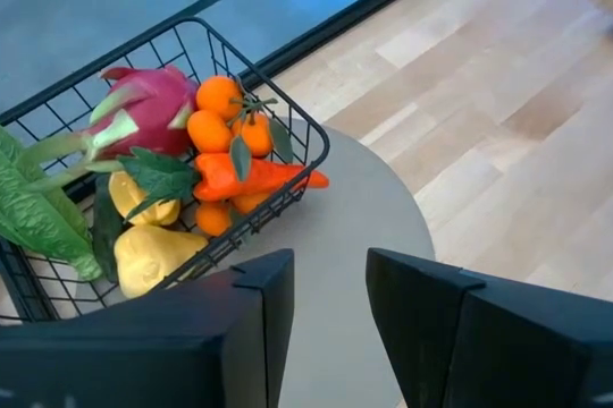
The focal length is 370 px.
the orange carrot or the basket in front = orange carrot
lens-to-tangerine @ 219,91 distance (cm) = 33.4
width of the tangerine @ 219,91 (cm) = 4.1
